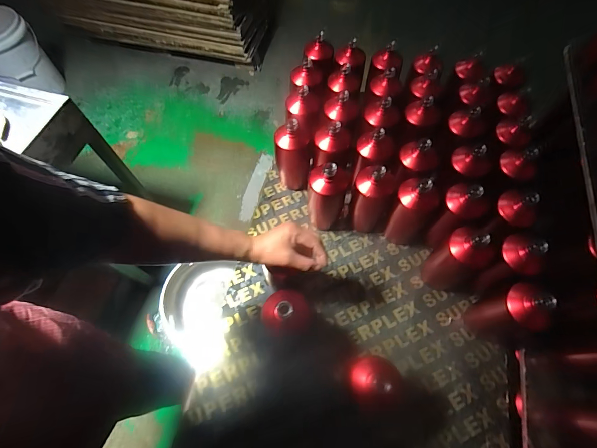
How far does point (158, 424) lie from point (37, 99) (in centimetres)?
100.4

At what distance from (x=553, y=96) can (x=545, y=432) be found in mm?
725

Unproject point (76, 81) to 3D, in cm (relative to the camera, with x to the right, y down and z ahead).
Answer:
(-119.5, -76.6, 167.8)

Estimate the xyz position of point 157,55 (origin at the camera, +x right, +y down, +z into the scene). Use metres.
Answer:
(-0.764, -0.913, 1.686)

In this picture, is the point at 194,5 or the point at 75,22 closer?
the point at 194,5

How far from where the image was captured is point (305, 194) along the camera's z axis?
0.81 m

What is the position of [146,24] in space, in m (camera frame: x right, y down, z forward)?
(-0.744, -0.977, 1.528)

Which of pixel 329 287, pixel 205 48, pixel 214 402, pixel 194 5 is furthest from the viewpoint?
pixel 205 48

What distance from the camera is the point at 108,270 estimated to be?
1127 millimetres

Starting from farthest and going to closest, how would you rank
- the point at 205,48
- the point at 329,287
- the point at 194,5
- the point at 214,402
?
the point at 205,48
the point at 194,5
the point at 329,287
the point at 214,402

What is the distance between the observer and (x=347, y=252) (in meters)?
0.74

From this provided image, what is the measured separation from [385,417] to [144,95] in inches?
68.45

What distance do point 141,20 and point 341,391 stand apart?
180.6 centimetres

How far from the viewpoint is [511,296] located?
0.54 meters

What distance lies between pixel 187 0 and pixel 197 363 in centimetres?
149.3

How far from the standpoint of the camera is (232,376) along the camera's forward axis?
62.1 cm

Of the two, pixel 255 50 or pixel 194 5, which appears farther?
pixel 255 50

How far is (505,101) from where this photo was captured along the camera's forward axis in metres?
0.71

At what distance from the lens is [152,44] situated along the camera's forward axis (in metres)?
1.62

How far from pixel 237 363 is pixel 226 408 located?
8.0 centimetres

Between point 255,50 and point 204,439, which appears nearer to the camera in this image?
point 204,439

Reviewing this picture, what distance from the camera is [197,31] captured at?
1508 millimetres

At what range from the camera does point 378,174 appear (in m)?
0.60
